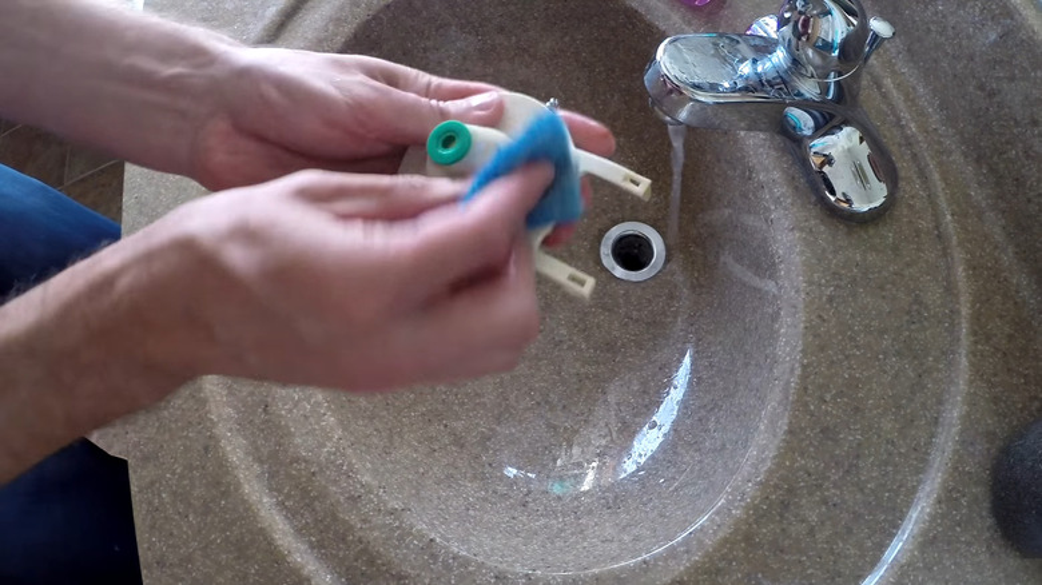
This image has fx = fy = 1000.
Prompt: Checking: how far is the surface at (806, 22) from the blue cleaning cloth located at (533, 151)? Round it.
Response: 18 cm

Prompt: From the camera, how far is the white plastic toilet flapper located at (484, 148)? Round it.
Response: 46 cm

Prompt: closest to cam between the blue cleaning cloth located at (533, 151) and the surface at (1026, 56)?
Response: the blue cleaning cloth located at (533, 151)

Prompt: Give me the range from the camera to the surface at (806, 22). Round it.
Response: 49 cm

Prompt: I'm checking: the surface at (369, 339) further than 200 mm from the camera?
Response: yes

